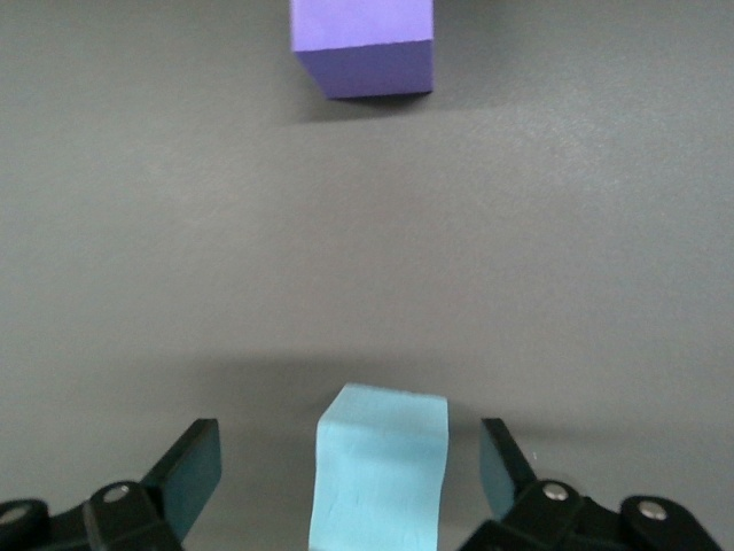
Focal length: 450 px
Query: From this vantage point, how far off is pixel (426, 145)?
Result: 24.8 centimeters
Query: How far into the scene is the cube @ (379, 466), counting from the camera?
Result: 18.9 centimeters
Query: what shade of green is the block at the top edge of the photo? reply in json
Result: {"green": false, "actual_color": "purple"}
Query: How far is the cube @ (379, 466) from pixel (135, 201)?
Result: 21.3 centimeters
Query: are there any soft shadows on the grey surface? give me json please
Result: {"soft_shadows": true}
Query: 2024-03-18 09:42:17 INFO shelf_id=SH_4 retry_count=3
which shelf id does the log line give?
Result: the shelf id is SH_4.
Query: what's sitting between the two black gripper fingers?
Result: a light blue block
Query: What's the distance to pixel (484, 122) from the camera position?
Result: 24.3 centimeters
